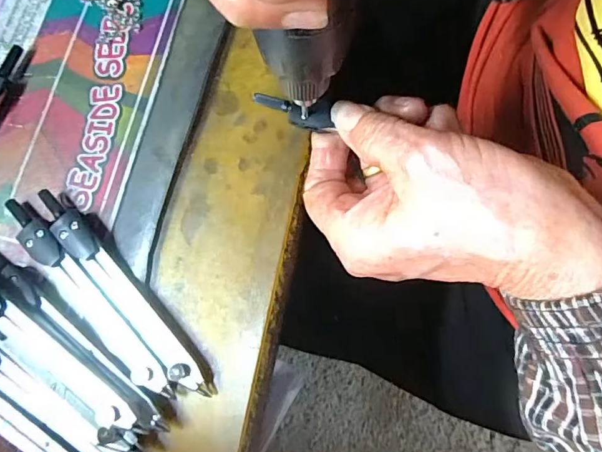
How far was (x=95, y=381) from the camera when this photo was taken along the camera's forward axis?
0.607 feet

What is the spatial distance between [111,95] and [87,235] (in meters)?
0.072

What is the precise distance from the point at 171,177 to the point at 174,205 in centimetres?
1.3

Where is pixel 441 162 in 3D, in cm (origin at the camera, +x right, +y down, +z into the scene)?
(4.8, -2.2, 15.0)

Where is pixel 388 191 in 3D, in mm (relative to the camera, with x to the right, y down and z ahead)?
(34, -13, 170)

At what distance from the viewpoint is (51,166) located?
0.220 m

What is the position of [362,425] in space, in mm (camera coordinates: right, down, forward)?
(107, 338, 786)

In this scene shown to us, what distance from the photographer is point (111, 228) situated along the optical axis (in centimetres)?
20.9

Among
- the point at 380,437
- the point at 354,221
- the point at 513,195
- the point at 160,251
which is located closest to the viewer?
the point at 513,195

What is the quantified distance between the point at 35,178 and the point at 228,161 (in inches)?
3.68

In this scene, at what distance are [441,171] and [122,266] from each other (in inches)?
5.51

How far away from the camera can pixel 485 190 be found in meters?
0.144

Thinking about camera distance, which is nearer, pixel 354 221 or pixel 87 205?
pixel 354 221

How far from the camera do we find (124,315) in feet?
0.642

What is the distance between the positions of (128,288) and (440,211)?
0.134 m

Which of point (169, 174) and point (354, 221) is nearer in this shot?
point (354, 221)

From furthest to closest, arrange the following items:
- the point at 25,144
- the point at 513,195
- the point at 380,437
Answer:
the point at 380,437
the point at 25,144
the point at 513,195

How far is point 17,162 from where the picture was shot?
0.732 ft

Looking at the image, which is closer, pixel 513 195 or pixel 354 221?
pixel 513 195

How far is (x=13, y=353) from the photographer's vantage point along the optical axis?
0.195 meters

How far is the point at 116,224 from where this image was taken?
209mm

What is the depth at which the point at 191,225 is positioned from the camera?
0.674 feet

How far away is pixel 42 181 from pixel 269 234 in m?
0.113
